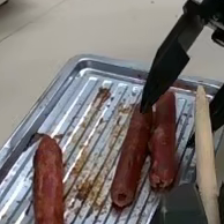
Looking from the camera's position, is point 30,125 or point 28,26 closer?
point 30,125

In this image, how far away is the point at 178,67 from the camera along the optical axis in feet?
0.969

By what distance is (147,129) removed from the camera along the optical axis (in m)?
0.318

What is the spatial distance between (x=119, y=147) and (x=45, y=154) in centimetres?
5.0

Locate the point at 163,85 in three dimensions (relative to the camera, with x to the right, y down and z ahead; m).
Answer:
(0.034, -0.017, 0.299)

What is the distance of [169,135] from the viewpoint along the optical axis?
0.308 meters

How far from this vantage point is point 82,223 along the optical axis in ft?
0.866

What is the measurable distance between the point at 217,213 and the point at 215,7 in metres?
0.200

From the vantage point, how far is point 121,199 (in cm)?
27.5

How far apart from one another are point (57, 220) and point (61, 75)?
153 millimetres

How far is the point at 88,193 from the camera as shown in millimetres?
282

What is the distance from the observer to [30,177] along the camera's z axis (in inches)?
11.65

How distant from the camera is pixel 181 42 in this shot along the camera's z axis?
11.35 inches

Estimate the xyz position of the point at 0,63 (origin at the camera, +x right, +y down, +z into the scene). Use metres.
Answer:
(-0.092, -0.039, 0.403)

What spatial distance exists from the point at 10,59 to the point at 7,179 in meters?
0.144
